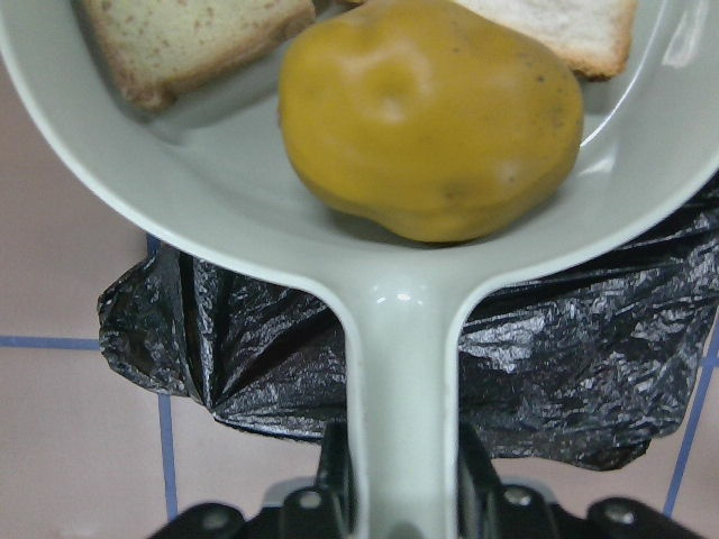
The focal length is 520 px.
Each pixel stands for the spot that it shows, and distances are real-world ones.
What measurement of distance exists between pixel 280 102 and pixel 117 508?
46.9 centimetres

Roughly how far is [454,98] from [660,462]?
485 mm

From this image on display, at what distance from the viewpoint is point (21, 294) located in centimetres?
41.8

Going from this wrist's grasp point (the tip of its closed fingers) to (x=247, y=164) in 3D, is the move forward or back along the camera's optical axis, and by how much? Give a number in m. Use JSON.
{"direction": "forward", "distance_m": 0.034}

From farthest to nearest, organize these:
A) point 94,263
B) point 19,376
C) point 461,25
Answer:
point 19,376 > point 94,263 > point 461,25

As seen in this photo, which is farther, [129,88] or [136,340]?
[136,340]

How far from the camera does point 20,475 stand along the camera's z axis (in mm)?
468

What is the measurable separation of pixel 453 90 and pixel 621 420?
12.03 inches

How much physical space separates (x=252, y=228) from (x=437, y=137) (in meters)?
0.067

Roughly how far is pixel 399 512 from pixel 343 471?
0.020 meters

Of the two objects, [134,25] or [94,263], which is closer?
[134,25]

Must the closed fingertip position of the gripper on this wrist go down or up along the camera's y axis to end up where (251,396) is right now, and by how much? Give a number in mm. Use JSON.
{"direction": "down", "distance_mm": 28}

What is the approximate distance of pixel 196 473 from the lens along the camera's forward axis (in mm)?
473

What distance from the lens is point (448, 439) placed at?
0.451ft

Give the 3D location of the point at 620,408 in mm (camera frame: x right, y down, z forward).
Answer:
(175, 94, 353)

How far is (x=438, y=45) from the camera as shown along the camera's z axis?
138mm

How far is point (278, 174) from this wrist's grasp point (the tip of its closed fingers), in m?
0.108

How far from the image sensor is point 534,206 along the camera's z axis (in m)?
0.165

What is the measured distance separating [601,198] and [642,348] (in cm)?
21.6

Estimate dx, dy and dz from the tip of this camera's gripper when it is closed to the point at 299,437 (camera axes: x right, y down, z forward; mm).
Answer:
(-54, 57, 197)

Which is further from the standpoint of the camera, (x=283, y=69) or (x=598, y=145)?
(x=598, y=145)

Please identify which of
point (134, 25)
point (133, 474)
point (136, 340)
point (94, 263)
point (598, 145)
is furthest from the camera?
point (133, 474)

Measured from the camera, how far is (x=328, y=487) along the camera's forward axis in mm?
121

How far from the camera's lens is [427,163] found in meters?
0.144

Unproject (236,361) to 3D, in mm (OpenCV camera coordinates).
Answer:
(-84, 61, 350)

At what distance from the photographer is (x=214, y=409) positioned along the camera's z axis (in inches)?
13.83

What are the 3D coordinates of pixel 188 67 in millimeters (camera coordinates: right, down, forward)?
(-58, -68, 176)
